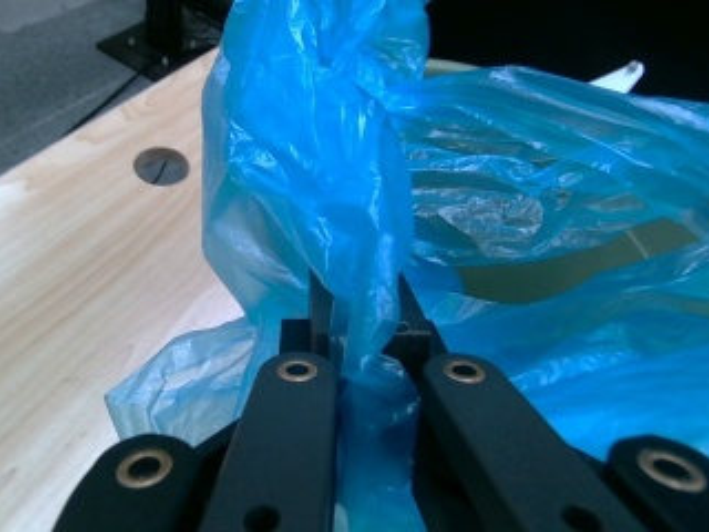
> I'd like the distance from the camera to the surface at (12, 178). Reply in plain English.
The surface at (12, 178) lies at roughly 37.0 centimetres from the camera.
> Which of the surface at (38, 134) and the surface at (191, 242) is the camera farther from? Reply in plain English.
Between the surface at (38, 134) and the surface at (191, 242), the greater distance from the camera belongs to the surface at (38, 134).
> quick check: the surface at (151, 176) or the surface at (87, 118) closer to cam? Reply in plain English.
Between the surface at (151, 176) and the surface at (87, 118), the one closer to the camera is the surface at (151, 176).
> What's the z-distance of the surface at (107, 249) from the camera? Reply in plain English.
The distance between the lens and the surface at (107, 249) is 35.9 centimetres.
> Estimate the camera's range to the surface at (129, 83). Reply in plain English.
The z-distance from the camera to the surface at (129, 83) is 145.1 centimetres.
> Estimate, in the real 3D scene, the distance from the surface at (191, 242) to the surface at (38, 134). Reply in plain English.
The segment joining the surface at (191, 242) and the surface at (38, 134) has a length of 116.3 centimetres.
